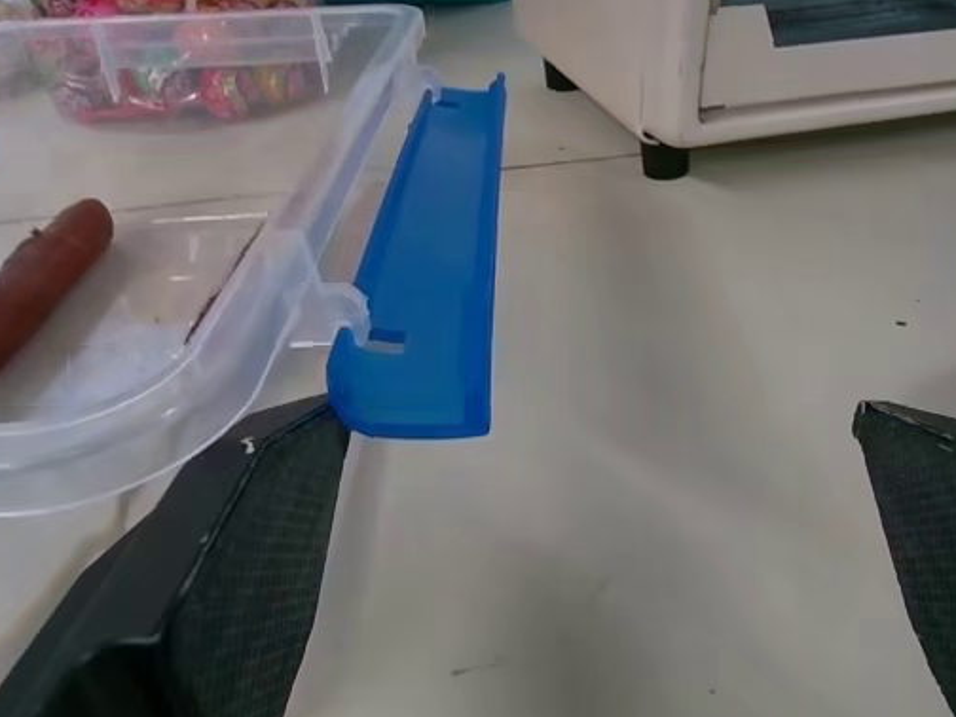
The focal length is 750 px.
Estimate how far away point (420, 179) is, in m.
0.159
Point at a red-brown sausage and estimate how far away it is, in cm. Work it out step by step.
Pixel: (27, 283)
Edges: (4, 264), (52, 310)
Size in the image = sqrt((52 - 4)**2 + (310 - 264)**2) = 66 px
Real size ~ 1.8 cm
Depth = focal length * real size / size in the image = 750 * 1.8 / 66 = 20.5 cm
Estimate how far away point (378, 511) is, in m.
0.156
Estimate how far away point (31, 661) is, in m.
0.056
